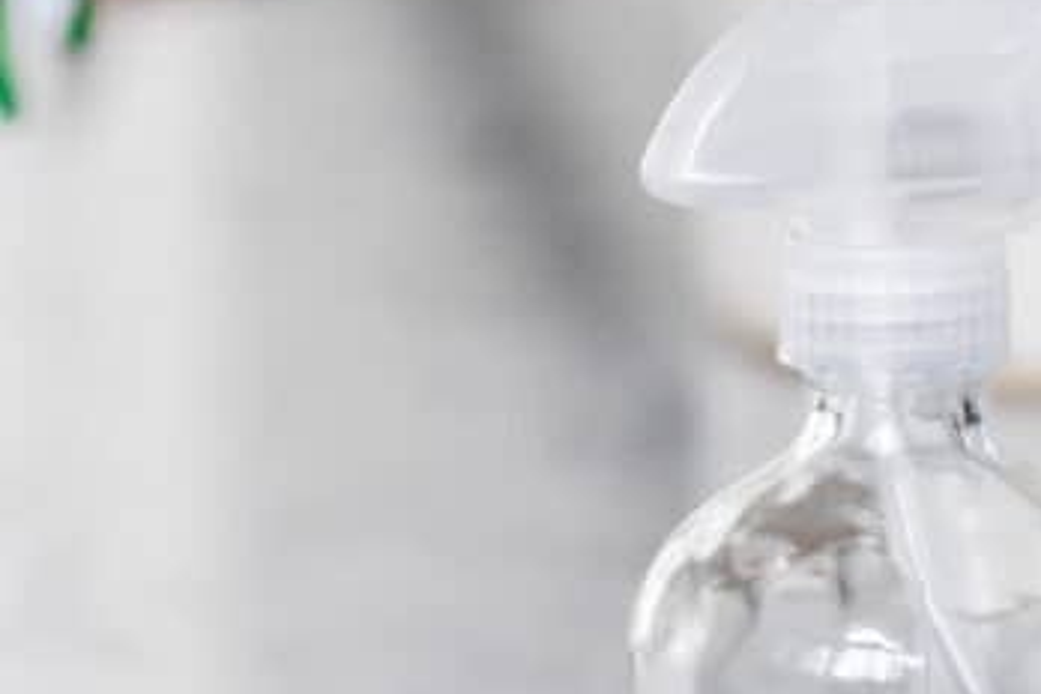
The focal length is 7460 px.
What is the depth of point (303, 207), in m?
2.014
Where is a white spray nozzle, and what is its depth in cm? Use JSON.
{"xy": [952, 136], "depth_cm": 103.5}
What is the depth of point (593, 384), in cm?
179.2
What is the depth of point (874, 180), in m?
1.035
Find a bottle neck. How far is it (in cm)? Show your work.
Position in the image: (898, 414)
Edge pixels: (809, 411), (985, 417)
Span in pixels = sqrt((985 - 809)**2 + (417 - 411)**2) = 176 px
True span ~ 2.5 cm
Depth = focal length * true span / span in pixels = 7460 * 2.5 / 176 = 106.0 cm
